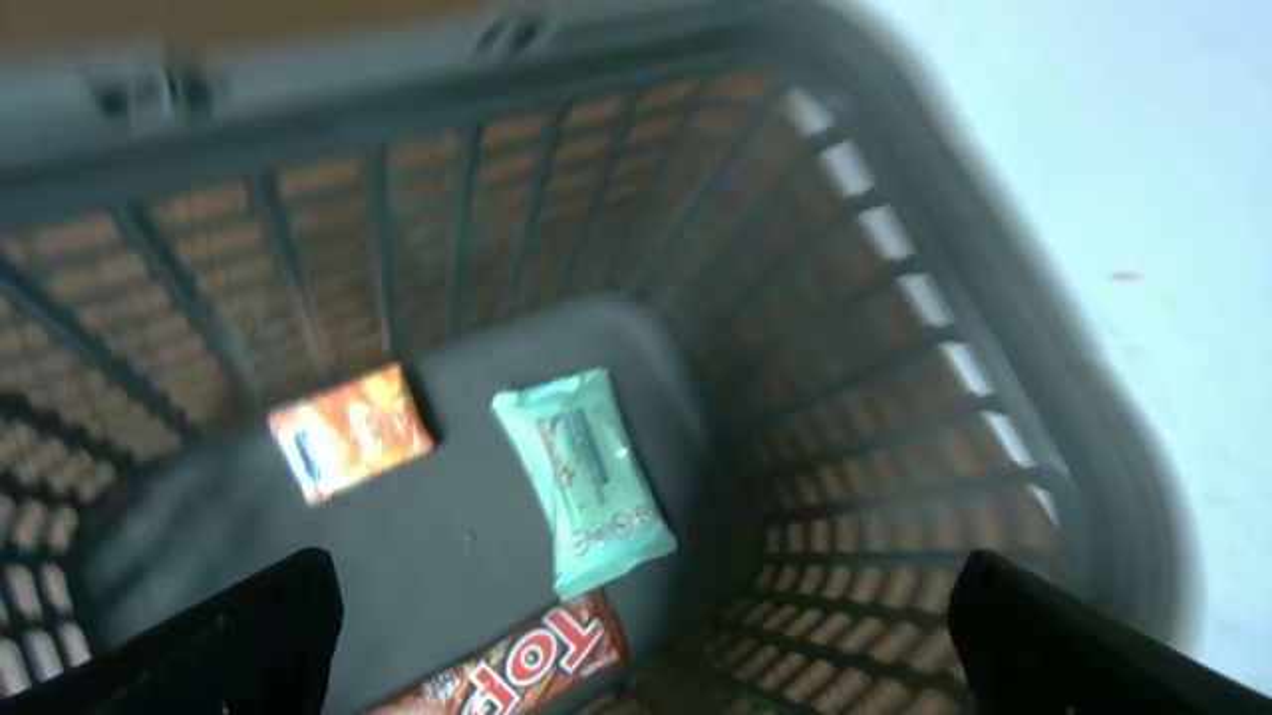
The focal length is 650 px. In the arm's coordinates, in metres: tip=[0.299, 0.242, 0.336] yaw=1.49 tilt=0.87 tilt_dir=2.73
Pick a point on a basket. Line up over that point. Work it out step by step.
Basket: at (646, 189)
Spot straight below the gripper: (440, 590)
Gap right in the picture: about 0.074 m
Gap up in the picture: about 0.208 m
Picture right, in the arm's axes = (cos(yaw), sin(yaw)) = (cos(1.49), sin(1.49)) = (0.081, 0.997)
Picture up, in the arm's axes = (-sin(yaw), cos(yaw)) = (-0.997, 0.081)
Move = gap right * picture right + gap up * picture up = 0.074 * (0.081, 0.997) + 0.208 * (-0.997, 0.081) = (-0.201, 0.091) m
New position = tip + move = (0.299, 0.242) + (-0.201, 0.091) = (0.098, 0.333) m
Distance to move = sqrt((-0.201)^2 + 0.091^2) = 0.221 m
Lined up before moving (within 0.02 m)? 0.221 >= 0.02, so no
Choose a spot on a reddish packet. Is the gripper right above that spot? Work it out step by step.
Reddish packet: at (563, 646)
Spot straight below the gripper: (440, 590)
Gap right in the picture: about 0.070 m
Gap up in the picture: about -0.029 m
Picture right, in the arm's axes = (cos(yaw), sin(yaw)) = (cos(1.49), sin(1.49)) = (0.081, 0.997)
Picture up, in the arm's axes = (-sin(yaw), cos(yaw)) = (-0.997, 0.081)
Move = gap right * picture right + gap up * picture up = 0.070 * (0.081, 0.997) + (-0.029) * (-0.997, 0.081) = (0.035, 0.067) m
New position = tip + move = (0.299, 0.242) + (0.035, 0.067) = (0.334, 0.309) m
Distance to move = sqrt(0.035^2 + 0.067^2) = 0.076 m
Lined up (within 0.02 m)? 0.076 >= 0.02, so no
